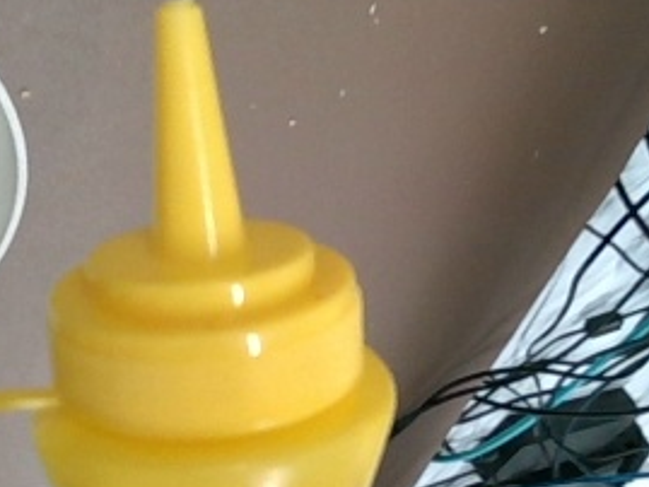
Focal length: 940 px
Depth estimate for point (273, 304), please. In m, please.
About 0.107 m.
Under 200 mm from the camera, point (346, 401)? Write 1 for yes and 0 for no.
1
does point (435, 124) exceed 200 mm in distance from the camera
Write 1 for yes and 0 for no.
1
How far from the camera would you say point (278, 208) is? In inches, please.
About 17.7 in.
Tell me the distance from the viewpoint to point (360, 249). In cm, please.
About 51.2 cm.
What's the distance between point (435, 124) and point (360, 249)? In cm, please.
About 9.0 cm.
